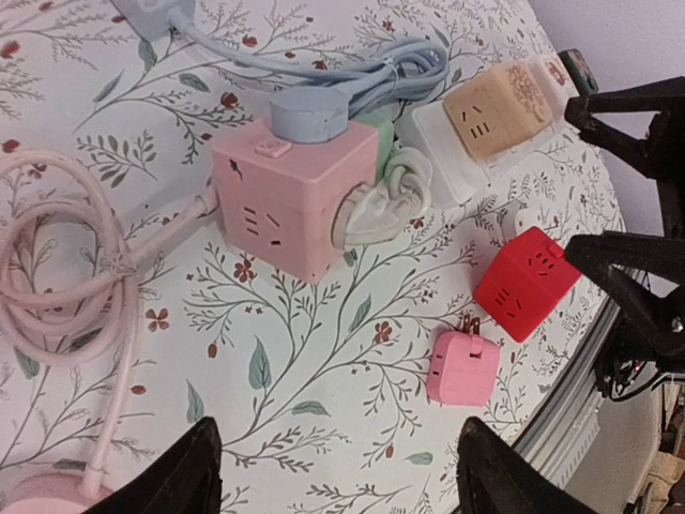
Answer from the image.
> With x increasing rightward in the image, would sorting the list [the pink cube socket at (284, 190), the red cube socket at (529, 277)] by ascending x leave it unchanged?
yes
> Advising a photographer using on-camera flash on two matching objects: which risks being underexposed, the pink cube socket at (284, 190) or the red cube socket at (529, 277)?
the red cube socket
> If a person described the red cube socket at (529, 277) as being to the left of the pink cube socket at (284, 190) here, did they make an error?
yes
